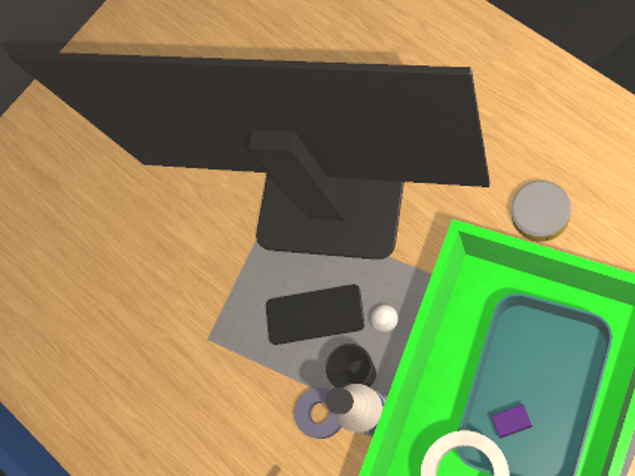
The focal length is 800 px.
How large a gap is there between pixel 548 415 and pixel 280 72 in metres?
0.590

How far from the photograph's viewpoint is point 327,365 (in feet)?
3.568

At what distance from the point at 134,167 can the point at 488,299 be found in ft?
2.045

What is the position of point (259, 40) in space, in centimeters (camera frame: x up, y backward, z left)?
(32.8, -136.3, 9.5)

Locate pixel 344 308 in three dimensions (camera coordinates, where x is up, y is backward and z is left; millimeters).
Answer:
(-104, -1178, -40)

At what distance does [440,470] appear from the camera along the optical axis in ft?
3.548

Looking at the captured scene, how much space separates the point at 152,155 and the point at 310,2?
410mm

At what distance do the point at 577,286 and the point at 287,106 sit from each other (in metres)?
0.487

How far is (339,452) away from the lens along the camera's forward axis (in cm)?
112.9

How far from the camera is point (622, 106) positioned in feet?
3.824

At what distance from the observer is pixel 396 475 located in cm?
109.6

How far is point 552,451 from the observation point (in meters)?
1.046

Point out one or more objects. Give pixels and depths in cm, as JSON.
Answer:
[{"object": "can", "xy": [540, 210], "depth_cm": 111.7}, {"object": "bin", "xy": [543, 380], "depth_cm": 107.6}, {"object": "ball", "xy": [384, 319], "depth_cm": 112.6}, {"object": "cup", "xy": [350, 366], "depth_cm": 115.5}]

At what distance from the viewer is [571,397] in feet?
3.476

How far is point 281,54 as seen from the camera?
1345mm
